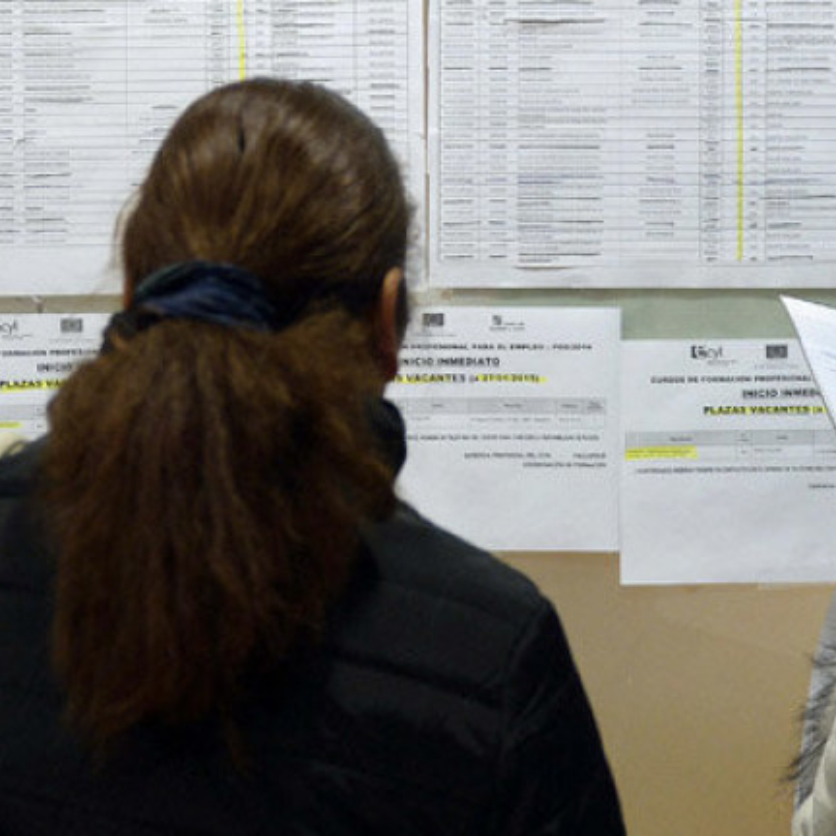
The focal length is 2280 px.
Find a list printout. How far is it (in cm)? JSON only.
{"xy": [513, 424], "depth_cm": 199.9}
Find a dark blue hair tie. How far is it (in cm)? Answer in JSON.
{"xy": [206, 295], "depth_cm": 121.4}
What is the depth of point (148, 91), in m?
2.02
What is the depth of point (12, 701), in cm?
123.4
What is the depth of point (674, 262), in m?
2.00
